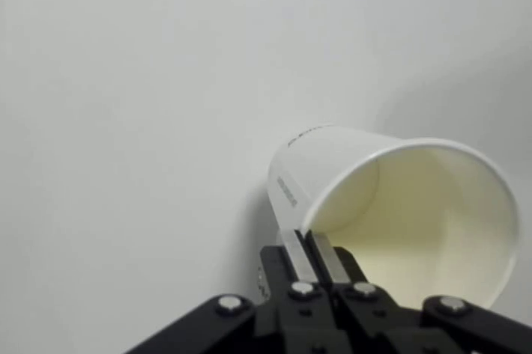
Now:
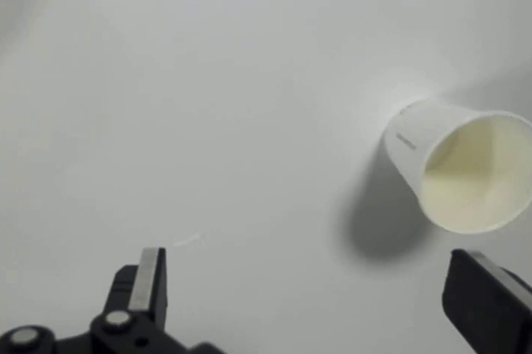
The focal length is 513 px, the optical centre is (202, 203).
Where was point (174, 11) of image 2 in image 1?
[108, 106]
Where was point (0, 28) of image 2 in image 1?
out of view
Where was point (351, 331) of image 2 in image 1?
out of view
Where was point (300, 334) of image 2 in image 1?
out of view
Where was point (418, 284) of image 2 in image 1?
out of view
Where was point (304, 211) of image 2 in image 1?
hidden
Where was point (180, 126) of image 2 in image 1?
[125, 243]
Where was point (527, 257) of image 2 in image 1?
out of view
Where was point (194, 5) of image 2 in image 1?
[131, 98]
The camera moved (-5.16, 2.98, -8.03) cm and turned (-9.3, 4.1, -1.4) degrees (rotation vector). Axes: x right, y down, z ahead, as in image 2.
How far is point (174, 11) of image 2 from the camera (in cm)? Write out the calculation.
Same point in image 1: (108, 106)
Lens distortion: small
With the camera's turn undone = (108, 106) rotated by (9.3, -4.1, 1.4) degrees = (68, 11)
Disparity in x = 68 - 174 = -106 px
Pixels from centre = 68 - 202 = -134 px
Depth = (focal length × move right - pixels from centre × move ahead) / disparity = (513 × (-5.16) - (-134) × (-8.03)) / (-106) = (-2647.08 - 1076.02) / (-106) = -3723.1 / (-106) = 35.1 cm
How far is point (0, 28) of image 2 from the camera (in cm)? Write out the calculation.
Same point in image 1: out of view, so can't triangulate
Estimated depth ≈ 34.8 cm
